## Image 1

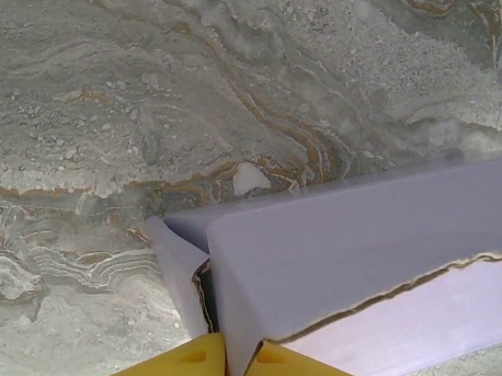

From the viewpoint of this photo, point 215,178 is 0.239 meters away.
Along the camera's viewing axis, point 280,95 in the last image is 0.251 meters out.
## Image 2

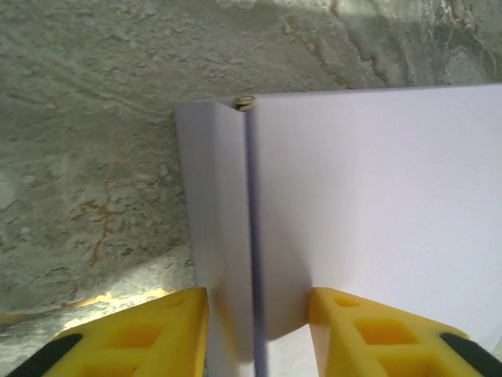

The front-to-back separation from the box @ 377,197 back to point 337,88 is 0.032 meters.
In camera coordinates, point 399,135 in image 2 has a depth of 0.098 meters.
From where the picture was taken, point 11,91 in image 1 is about 0.209 meters away.
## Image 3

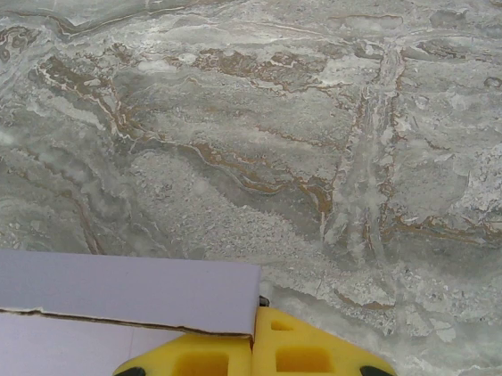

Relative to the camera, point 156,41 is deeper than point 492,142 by 0.075 meters.
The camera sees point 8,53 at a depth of 0.358 meters.
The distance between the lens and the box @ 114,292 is 0.092 meters.
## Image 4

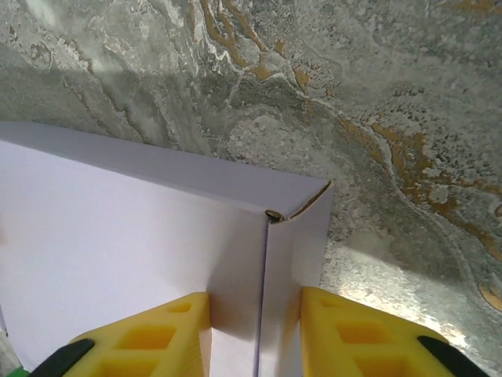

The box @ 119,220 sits 0.102 meters from the camera.
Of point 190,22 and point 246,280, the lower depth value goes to point 246,280.
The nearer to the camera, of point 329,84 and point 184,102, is point 329,84.
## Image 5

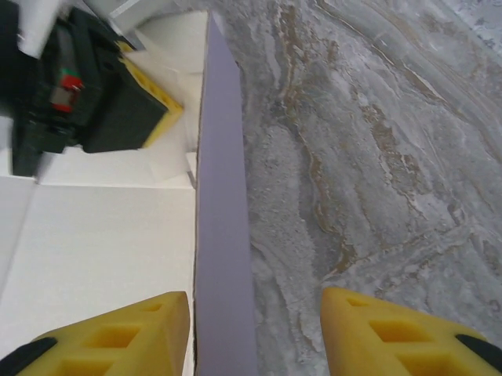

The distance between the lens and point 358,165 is 0.336 meters.
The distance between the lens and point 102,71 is 0.156 meters.
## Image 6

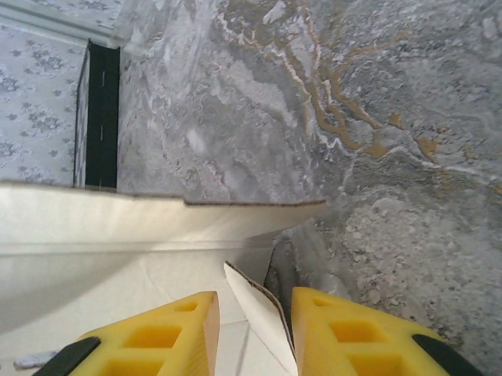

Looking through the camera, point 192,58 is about 0.221 meters away.
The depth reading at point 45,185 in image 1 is 0.212 meters.
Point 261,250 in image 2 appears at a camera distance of 0.080 meters.
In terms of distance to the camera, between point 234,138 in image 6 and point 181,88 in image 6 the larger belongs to point 181,88 in image 6.
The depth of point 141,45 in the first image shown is 0.229 meters.
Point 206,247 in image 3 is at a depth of 0.258 meters.
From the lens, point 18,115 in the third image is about 0.325 meters away.
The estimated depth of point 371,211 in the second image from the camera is 0.100 meters.
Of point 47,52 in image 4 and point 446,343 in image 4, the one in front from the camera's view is point 446,343 in image 4.
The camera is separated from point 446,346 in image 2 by 0.058 meters.
